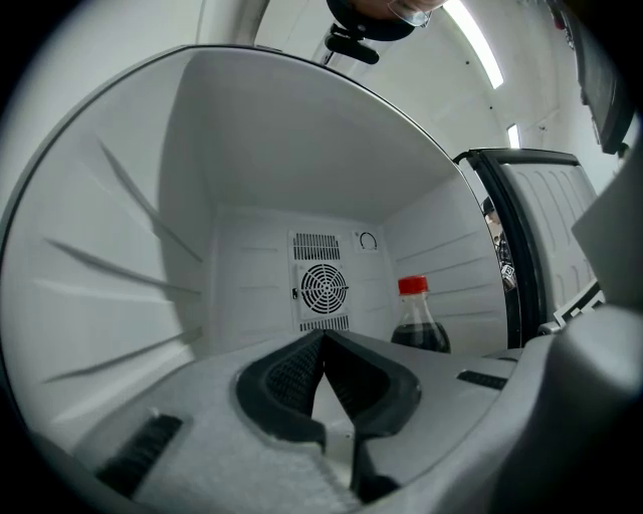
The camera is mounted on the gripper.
Which one is farther, camera-wise: the spot at [257, 185] or the round fan grille seen at [324, 288]?
The round fan grille seen at [324, 288] is more distant.
Give me the depth of the spot at [403, 254]. Measure in metres.
About 0.287 m.
By what amount is the spot at [413, 239] deeper than the spot at [307, 141] in metres?
Something like 0.132 m.
Tell me: the spot at [206, 314] or the spot at [388, 242], which is nearer the camera?
I'd say the spot at [206, 314].
From this vantage point, how far off is the spot at [210, 312] in metres?
0.163 m.
